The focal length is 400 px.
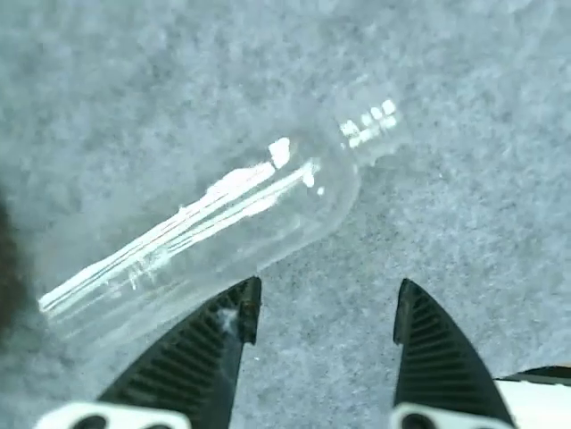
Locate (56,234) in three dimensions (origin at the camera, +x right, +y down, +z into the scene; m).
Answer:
(-0.086, 0.007, 0.145)

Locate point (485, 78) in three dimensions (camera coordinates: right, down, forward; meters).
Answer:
(0.057, -0.041, 0.121)

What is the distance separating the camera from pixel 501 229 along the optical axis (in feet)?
0.462

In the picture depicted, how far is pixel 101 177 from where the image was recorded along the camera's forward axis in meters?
0.136

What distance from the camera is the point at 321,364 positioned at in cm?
16.8

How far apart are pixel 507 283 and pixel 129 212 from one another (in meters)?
0.139

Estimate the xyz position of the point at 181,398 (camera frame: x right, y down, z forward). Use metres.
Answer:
(-0.023, 0.037, 0.081)

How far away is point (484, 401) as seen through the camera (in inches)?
3.11

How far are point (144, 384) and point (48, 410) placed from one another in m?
0.140

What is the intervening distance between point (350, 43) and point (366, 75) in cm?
1.0

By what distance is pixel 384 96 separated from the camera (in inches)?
4.87

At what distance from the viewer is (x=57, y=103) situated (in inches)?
4.97

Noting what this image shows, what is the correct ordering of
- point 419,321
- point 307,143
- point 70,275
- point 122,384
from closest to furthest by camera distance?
point 122,384
point 419,321
point 307,143
point 70,275

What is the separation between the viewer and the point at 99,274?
151 mm

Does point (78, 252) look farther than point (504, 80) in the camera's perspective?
Yes

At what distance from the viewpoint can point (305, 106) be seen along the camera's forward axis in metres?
0.125

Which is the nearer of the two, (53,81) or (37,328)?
(53,81)

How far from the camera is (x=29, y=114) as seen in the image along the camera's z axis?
12.8cm

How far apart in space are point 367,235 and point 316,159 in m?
0.034

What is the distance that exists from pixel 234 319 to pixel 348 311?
0.065 m

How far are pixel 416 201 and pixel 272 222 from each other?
50 millimetres

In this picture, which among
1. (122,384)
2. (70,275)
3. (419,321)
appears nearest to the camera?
(122,384)
